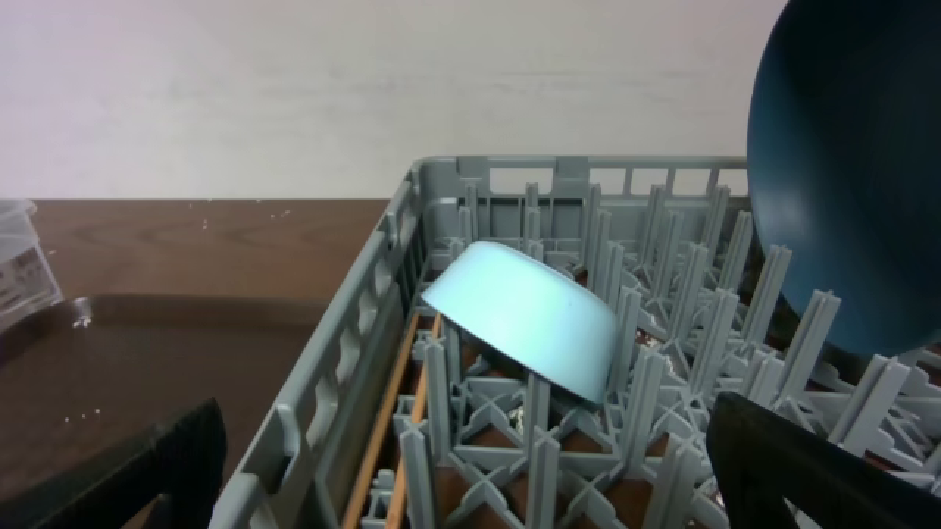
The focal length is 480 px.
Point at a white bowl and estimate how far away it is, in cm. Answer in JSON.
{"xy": [497, 293], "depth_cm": 23.6}
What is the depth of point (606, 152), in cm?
57.7
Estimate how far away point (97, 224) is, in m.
0.594
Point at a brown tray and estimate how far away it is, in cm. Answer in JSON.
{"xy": [115, 359], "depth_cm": 36.8}
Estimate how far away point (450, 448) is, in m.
0.270
